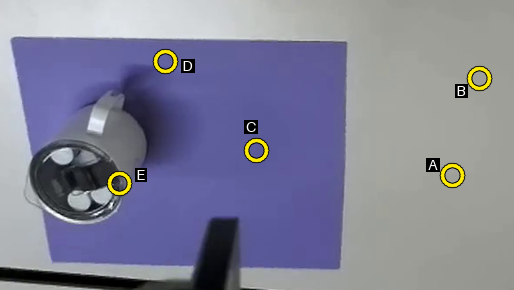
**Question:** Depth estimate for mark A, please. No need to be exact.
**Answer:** 0.66 m

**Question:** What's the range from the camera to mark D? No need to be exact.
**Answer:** 0.64 m

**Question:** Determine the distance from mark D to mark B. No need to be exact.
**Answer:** 0.31 m

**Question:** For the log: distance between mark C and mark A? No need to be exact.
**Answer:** 0.21 m

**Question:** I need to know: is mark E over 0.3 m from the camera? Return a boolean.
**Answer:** True

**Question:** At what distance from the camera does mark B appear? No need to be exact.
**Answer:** 0.62 m

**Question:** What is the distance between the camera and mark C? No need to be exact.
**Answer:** 0.67 m

